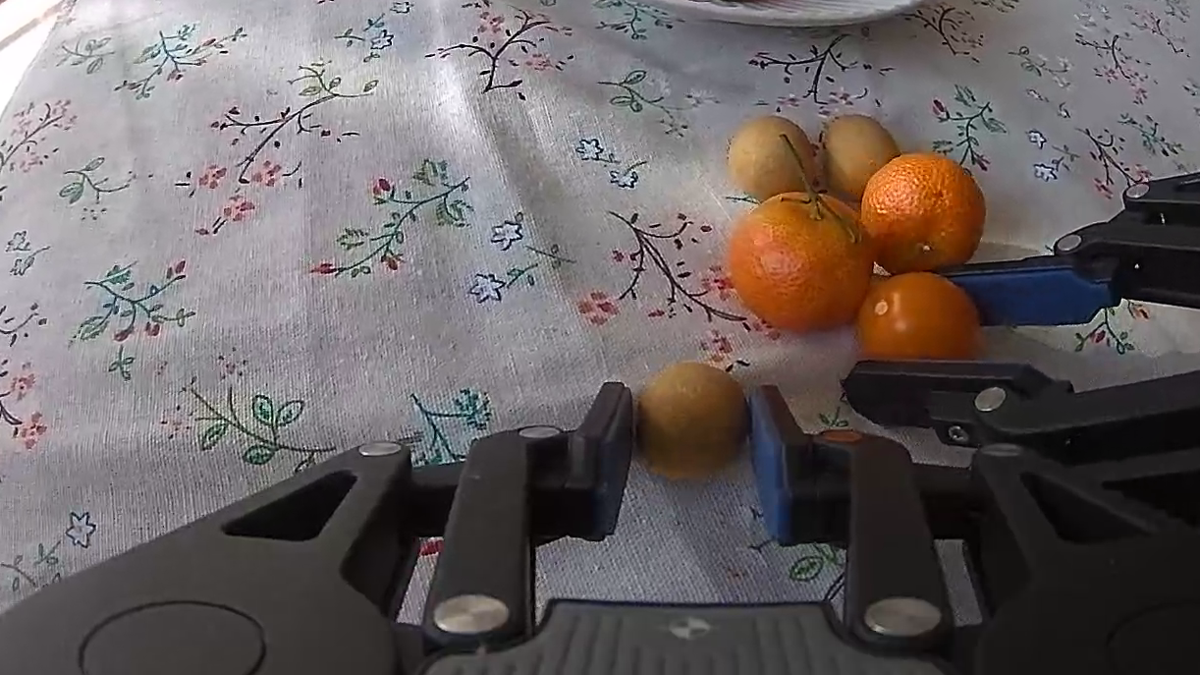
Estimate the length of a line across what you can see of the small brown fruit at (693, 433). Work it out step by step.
Physical size: about 2.5 cm
Edges: (689, 360), (696, 479)
Size in pixels = sqrt((696 - 689)^2 + (479 - 360)^2) = 119 px
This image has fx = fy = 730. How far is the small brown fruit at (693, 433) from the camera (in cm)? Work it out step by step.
Distance = focal length * physical size / size in pixels = 730 * 2.5 / 119 = 15.3 cm
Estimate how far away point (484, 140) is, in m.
0.216
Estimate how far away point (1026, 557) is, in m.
0.066
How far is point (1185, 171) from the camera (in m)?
0.276
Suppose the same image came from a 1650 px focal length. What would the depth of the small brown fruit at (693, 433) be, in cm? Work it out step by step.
Distance = focal length * physical size / size in pixels = 1650 * 2.5 / 119 = 34.7 cm
